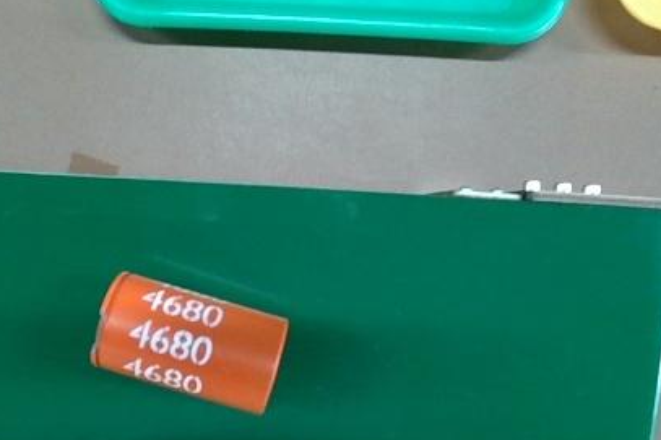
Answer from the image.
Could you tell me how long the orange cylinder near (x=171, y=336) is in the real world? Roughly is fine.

0.07 m

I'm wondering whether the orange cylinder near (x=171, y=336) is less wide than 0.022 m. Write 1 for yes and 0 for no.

0

